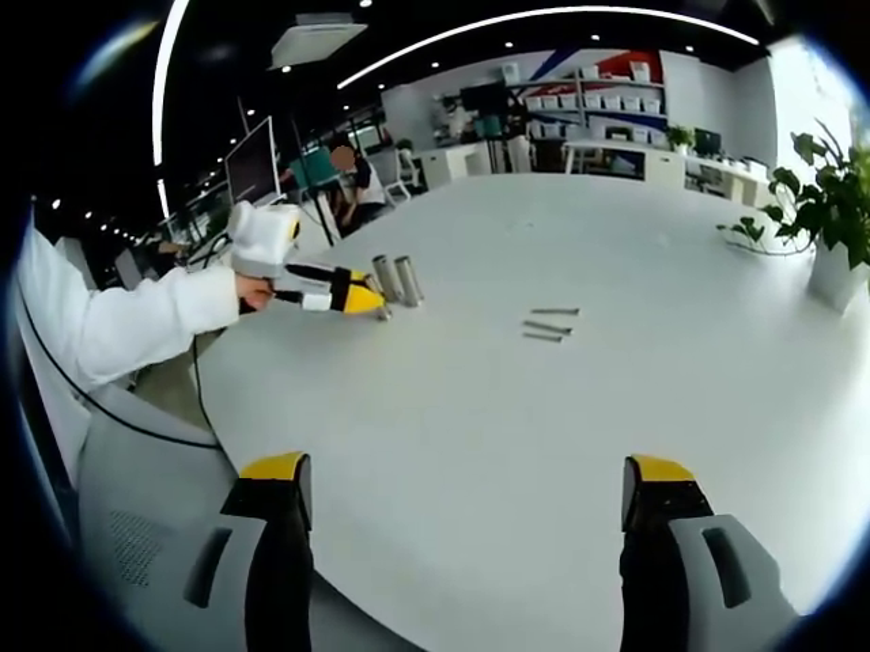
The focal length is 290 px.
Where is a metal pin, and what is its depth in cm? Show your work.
Position in the image: (382, 265)
Edge pixels: (378, 255), (394, 302)
Span in pixels = sqrt((394 - 378)^2 + (302 - 255)^2) = 50 px
Actual span ≈ 6.7 cm
Depth = focal length * actual span / span in pixels = 290 * 6.7 / 50 = 38.9 cm
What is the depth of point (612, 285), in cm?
32.0
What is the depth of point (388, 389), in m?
0.267
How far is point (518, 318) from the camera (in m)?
0.308
